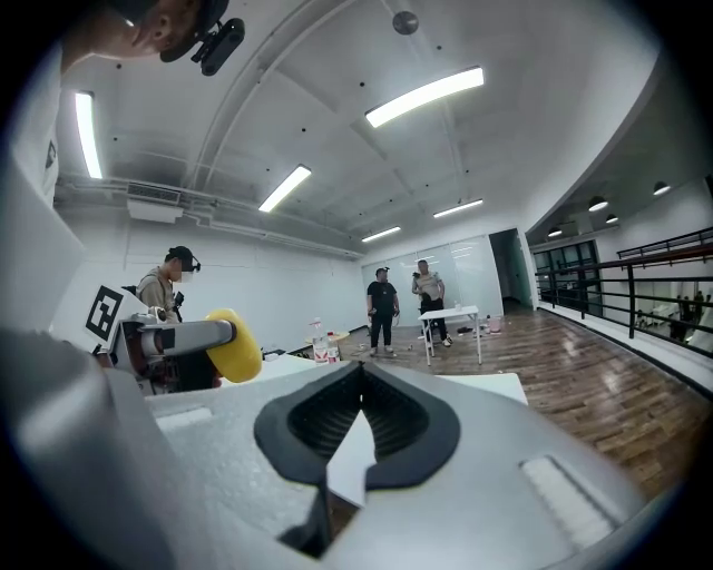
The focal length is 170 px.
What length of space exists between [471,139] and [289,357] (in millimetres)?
4296

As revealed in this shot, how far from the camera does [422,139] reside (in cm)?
234.7

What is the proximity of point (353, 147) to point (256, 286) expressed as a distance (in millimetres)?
3299

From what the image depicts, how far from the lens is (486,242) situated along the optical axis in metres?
3.992

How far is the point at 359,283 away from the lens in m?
6.038

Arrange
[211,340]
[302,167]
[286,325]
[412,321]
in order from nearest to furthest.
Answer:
[211,340] → [302,167] → [286,325] → [412,321]

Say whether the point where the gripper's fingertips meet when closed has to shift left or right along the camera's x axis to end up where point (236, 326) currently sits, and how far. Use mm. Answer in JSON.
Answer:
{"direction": "left", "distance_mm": 132}

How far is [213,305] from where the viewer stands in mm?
2476

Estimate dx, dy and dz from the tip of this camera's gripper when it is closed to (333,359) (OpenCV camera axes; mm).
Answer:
(-154, 354, 723)

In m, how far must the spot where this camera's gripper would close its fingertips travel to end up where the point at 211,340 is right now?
0.145

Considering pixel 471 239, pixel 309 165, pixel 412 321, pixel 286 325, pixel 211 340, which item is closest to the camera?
pixel 211 340

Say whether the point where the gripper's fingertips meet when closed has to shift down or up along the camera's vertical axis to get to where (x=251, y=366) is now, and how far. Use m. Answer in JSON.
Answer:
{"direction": "down", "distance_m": 0.044}

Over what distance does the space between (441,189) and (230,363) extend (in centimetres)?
481.7

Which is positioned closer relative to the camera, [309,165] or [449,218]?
[309,165]

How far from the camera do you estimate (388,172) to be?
3.171 m

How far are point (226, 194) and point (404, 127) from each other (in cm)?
352.5

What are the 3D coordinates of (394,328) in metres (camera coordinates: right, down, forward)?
(0.919, 1.423, 4.898)

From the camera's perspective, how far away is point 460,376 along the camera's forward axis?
574 millimetres

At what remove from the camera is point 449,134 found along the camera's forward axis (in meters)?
2.133

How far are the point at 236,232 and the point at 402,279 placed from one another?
180.95 inches

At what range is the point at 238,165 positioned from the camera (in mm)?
2081

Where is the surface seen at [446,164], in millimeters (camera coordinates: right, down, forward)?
(1775, -2554, 3005)

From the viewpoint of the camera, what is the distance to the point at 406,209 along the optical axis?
4.795 m

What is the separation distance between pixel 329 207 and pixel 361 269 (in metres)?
2.652

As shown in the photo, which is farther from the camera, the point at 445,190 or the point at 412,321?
the point at 412,321

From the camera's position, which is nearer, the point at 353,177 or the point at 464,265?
the point at 353,177

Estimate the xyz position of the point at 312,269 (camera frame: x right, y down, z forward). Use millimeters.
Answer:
(-1435, -325, 4537)
